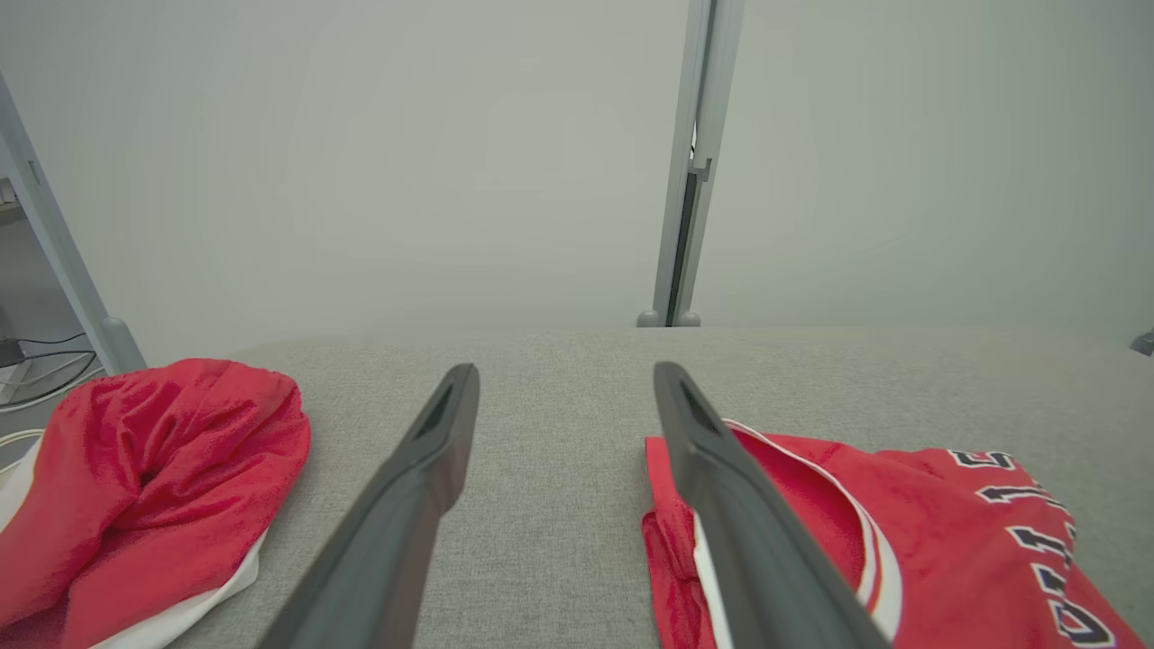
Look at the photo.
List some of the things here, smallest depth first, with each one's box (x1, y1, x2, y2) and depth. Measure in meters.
- red sports jersey: [642, 421, 1142, 649]; 0.196 m
- red and white cloth: [0, 360, 311, 649]; 0.207 m

